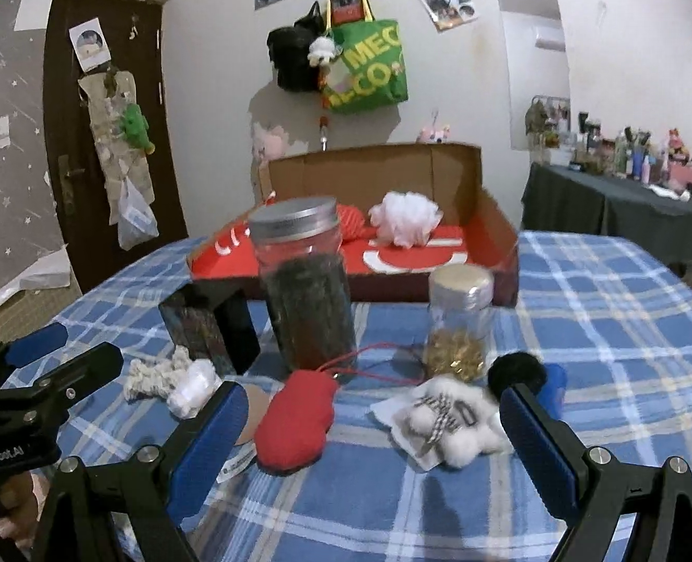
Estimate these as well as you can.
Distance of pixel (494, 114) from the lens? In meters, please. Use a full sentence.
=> The camera is separated from pixel (494, 114) by 1.132 meters.
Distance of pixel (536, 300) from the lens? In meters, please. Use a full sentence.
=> The camera is separated from pixel (536, 300) by 0.285 meters.
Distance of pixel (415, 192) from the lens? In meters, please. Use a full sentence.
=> The camera is separated from pixel (415, 192) by 0.503 meters.
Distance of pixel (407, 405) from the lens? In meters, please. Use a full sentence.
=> The camera is separated from pixel (407, 405) by 0.189 meters.
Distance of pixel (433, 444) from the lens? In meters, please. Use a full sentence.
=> The camera is separated from pixel (433, 444) by 0.157 meters.
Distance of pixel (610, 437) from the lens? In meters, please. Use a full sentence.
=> The camera is separated from pixel (610, 437) by 0.131 meters.
